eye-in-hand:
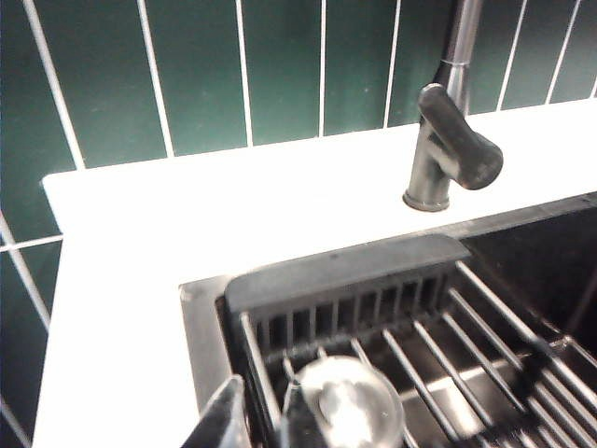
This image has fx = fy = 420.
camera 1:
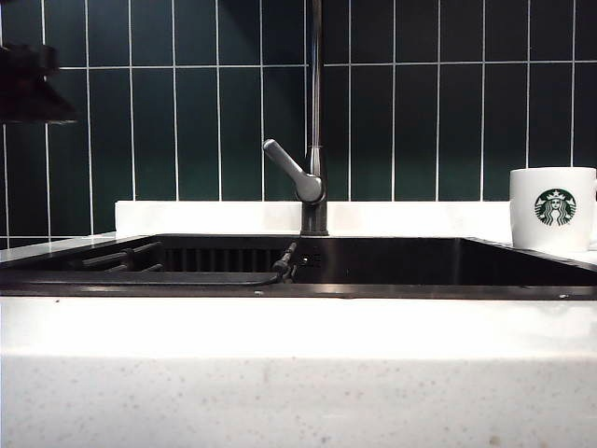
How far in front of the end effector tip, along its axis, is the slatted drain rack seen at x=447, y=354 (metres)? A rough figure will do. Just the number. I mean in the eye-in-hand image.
0.21
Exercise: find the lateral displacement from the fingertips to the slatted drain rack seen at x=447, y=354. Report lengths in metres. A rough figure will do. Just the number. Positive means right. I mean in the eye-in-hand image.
+0.13
